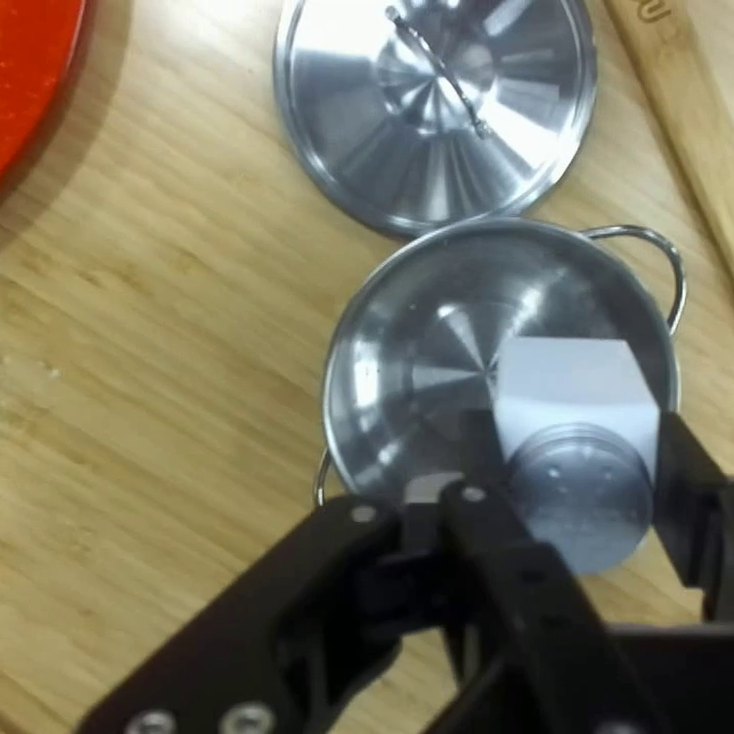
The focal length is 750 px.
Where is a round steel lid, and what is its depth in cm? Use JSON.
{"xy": [433, 108], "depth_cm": 28.5}
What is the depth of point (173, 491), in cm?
31.3
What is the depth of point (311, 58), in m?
0.281
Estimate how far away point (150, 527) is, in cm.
31.6
